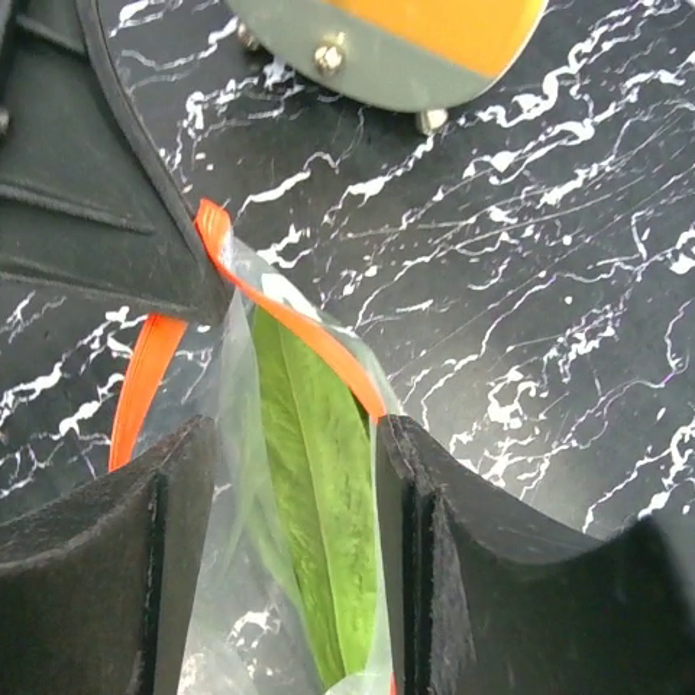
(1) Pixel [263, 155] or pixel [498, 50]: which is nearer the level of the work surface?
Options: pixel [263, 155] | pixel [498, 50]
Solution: pixel [263, 155]
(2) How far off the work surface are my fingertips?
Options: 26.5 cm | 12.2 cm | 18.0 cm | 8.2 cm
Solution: 26.5 cm
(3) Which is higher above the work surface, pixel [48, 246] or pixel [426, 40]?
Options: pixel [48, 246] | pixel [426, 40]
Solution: pixel [48, 246]
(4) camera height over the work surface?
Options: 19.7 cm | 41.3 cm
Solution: 41.3 cm
